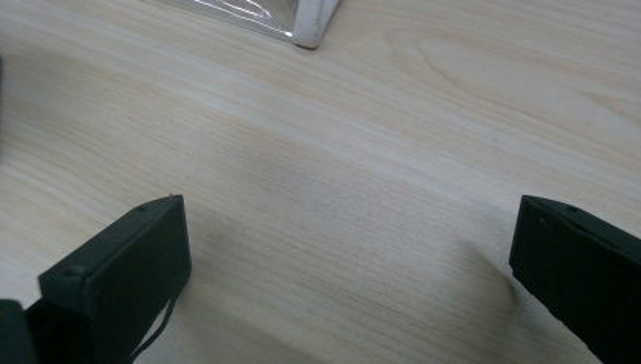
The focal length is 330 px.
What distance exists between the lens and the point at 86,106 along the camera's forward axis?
12.4 cm

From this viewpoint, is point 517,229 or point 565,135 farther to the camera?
point 565,135

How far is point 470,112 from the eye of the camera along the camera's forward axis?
128 mm

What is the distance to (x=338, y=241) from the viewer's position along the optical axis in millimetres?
103

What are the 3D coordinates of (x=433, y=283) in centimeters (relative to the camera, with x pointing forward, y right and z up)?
(9.8, 3.3, -3.0)

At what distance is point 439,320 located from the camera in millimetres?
93

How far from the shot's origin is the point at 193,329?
9.0 centimetres

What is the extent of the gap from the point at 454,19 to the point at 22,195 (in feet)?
0.60

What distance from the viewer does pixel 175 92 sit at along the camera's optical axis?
0.13 meters

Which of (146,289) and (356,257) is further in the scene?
(356,257)

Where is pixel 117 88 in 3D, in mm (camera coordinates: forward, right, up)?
(128, -79, 36)

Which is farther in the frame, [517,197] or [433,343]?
[517,197]

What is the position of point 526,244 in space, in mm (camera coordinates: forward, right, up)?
(79, 49, -15)

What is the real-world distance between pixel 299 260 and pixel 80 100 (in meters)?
0.10

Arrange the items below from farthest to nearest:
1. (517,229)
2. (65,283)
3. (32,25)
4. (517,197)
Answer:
1. (32,25)
2. (517,197)
3. (517,229)
4. (65,283)

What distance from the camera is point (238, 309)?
93 mm

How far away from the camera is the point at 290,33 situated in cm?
14.5

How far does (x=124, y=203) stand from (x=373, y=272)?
0.266 ft

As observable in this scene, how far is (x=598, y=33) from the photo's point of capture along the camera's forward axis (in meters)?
0.15

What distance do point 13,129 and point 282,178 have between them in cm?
9.9

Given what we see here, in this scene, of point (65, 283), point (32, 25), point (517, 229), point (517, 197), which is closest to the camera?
point (65, 283)

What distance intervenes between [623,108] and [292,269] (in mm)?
143

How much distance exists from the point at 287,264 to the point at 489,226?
6.5cm
